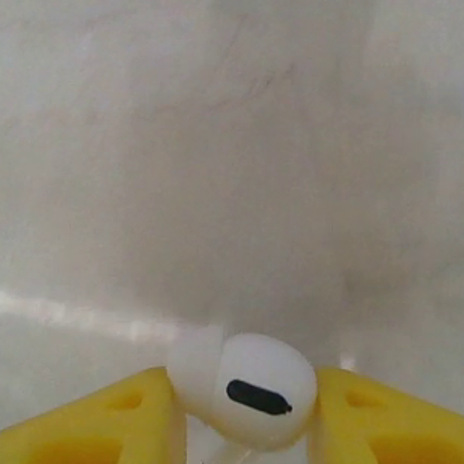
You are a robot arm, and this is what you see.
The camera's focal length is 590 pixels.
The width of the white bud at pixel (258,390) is 1.5 centimetres.
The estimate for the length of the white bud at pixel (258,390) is 2.2 centimetres.
